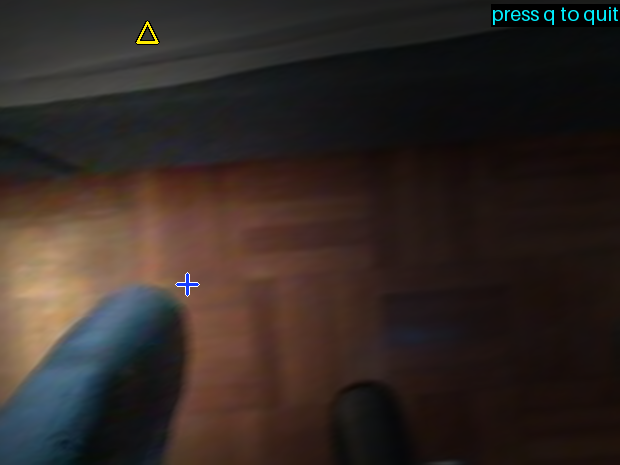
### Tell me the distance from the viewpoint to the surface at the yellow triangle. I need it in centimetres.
37.6 centimetres

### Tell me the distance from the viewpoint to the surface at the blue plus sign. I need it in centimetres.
66.5 centimetres

